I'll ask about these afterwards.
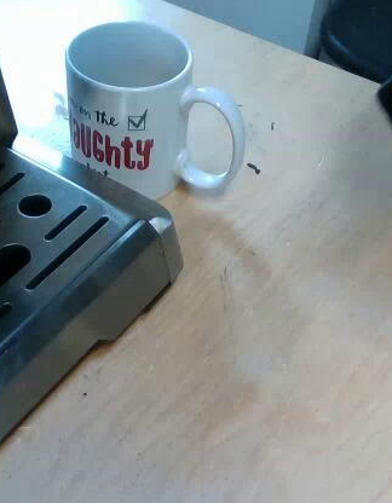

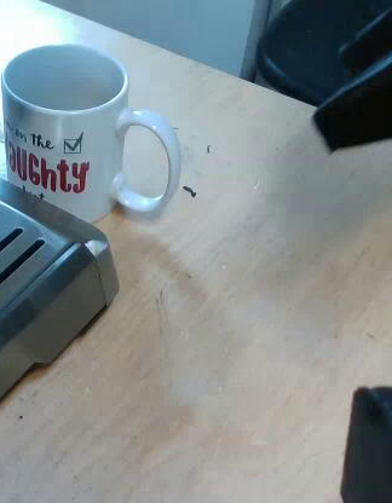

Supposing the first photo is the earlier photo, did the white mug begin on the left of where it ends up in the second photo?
No.
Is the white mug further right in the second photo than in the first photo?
No.
